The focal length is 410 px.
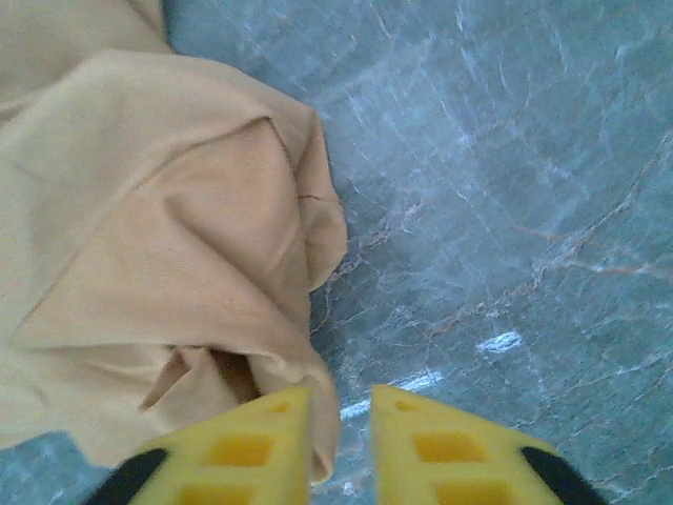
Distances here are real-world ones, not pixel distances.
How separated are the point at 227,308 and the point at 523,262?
0.118m

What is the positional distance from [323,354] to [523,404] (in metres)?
0.088

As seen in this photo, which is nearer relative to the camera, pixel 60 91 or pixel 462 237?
pixel 60 91

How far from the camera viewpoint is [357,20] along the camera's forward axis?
0.160m

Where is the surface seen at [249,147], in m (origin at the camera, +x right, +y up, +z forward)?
(-0.031, 0.034, 0.139)

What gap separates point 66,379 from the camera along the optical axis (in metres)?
0.149

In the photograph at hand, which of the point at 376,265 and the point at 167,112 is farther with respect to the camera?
the point at 376,265

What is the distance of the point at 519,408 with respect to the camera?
0.175 metres

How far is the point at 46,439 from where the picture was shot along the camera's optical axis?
18.6 cm

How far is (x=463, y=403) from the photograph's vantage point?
0.577 ft

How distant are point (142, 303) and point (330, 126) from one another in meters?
0.096

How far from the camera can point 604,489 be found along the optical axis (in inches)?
6.99

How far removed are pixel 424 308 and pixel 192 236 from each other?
9.6 centimetres

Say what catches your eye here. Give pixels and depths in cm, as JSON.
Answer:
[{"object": "t-shirt", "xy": [179, 242], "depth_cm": 13.2}]

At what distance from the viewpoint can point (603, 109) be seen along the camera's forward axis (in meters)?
0.160

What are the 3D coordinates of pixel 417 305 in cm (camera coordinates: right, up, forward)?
(3.2, -2.4, 17.2)

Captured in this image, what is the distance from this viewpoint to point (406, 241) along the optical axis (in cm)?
16.9
